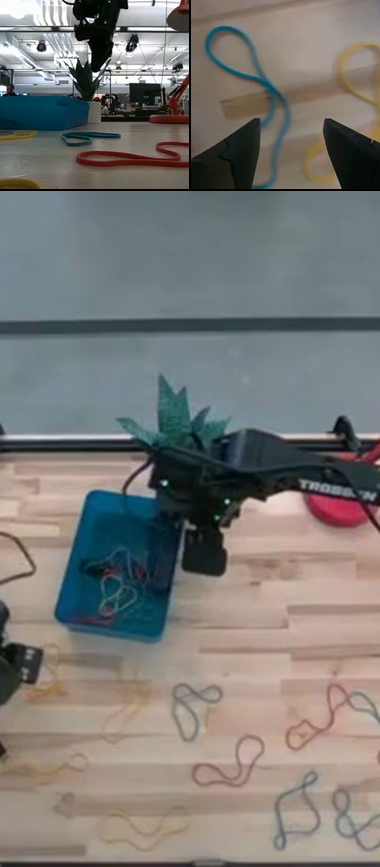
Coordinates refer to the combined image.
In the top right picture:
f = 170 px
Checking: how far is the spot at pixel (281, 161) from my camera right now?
18.7 centimeters.
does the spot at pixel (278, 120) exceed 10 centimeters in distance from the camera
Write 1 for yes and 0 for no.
1
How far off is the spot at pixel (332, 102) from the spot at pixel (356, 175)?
11.6 centimeters.
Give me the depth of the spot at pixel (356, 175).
7.1 centimeters.
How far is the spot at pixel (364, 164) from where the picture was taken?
6.6 centimeters.
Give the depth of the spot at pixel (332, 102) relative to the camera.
18.2 centimeters.
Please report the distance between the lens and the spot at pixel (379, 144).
7.1 centimeters.
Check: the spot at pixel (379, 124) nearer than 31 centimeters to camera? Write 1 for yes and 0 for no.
1
